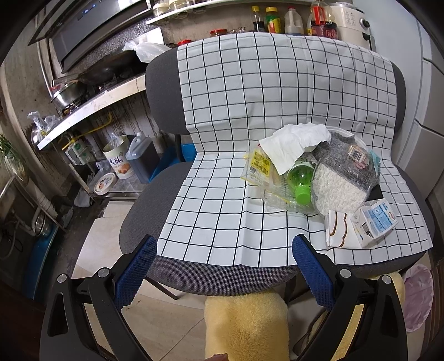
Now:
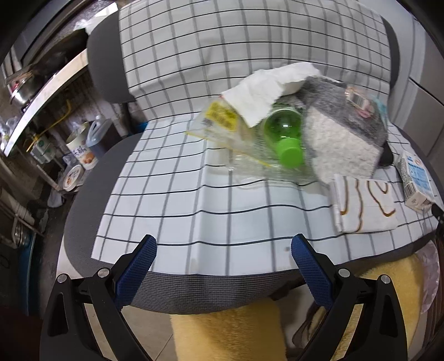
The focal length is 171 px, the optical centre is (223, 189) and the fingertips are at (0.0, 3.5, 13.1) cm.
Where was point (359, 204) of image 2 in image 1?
[344, 230]
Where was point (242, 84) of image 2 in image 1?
[275, 138]
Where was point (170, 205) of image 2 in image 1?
[221, 221]
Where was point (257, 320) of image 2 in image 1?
[272, 307]
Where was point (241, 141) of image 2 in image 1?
[272, 185]
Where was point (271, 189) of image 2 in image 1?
[289, 217]
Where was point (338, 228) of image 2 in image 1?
[327, 243]
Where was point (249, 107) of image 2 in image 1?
[279, 159]
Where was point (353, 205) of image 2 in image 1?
[339, 230]
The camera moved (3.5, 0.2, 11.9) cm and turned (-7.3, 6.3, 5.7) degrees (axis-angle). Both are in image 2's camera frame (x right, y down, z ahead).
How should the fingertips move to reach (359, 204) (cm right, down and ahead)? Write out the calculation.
Same point in image 1: (344, 230)
Lens distortion: too large to triangulate
Depth ~ 15.5 cm
Right of the camera ~ 16.1 cm
Down from the camera ~ 1.9 cm
From the fingertips = (right, down, depth) - fingertips = (16.1, 1.9, 15.5) - (0.0, 3.5, 13.1) = (16.1, -1.6, 2.4) cm
If I closed now, would that point be between the fingertips? no
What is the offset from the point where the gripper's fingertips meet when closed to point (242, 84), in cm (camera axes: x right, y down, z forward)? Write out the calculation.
Same point in image 1: (275, 138)
Lens distortion: too large to triangulate
Depth ~ 25.3 cm
Right of the camera ~ 3.3 cm
Down from the camera ~ -17.9 cm
From the fingertips = (right, down, depth) - fingertips = (3.3, -17.9, 25.3) - (0.0, 3.5, 13.1) = (3.3, -21.4, 12.2) cm
If I closed now, would that point be between the fingertips? no
